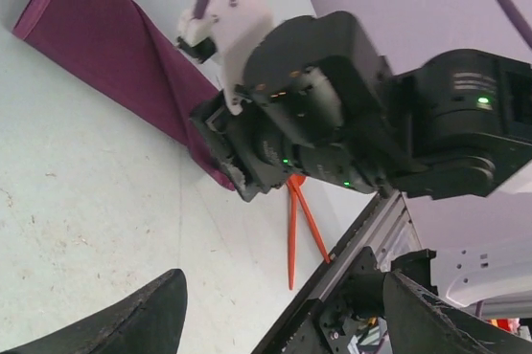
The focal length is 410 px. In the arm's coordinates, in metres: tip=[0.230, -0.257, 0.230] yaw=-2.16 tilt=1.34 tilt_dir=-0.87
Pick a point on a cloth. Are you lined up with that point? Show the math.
Cloth: at (97, 35)
Going straight down, the gripper lands at: (39, 324)
Error right in the image ≈ -0.002 m
Error up in the image ≈ 0.244 m
Image right, in the arm's axes = (cos(yaw), sin(yaw)) = (cos(-2.16), sin(-2.16)) = (-0.556, -0.831)
Image up, in the arm's axes = (-sin(yaw), cos(yaw)) = (0.831, -0.556)
Move = error right × image right + error up × image up = -0.002 × (-0.556, -0.831) + 0.244 × (0.831, -0.556) = (0.204, -0.134) m
Goal = tip + move = (0.230, -0.257) + (0.204, -0.134) = (0.434, -0.391) m
Length of the move = √(0.204² + (-0.134)²) = 0.244 m
Lined up (within 0.02 m)? 0.244 ≥ 0.02, so no
